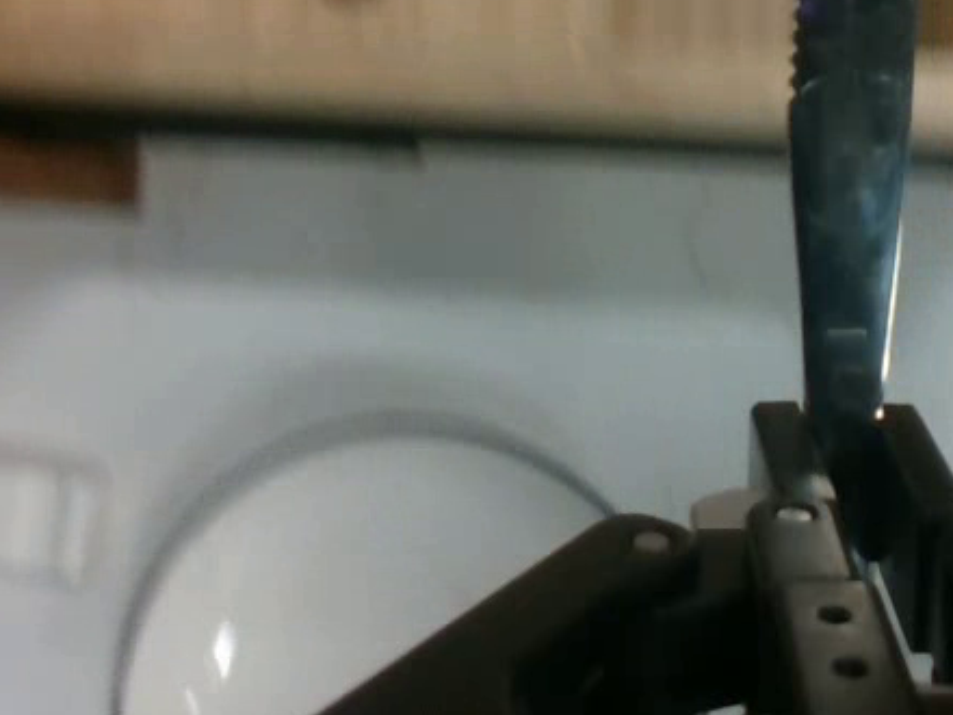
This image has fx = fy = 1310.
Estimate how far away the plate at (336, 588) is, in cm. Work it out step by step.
True span ≈ 14.1 cm
Edge pixels: (111, 714), (499, 429)
Span in pixels = √((499 − 111)² + (714 − 429)²) = 481 px
Distance = focal length × true span / span in pixels = 1310 × 14.1 / 481 = 38.4 cm
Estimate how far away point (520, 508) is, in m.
0.41
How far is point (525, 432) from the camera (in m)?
0.41
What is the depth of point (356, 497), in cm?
41.0
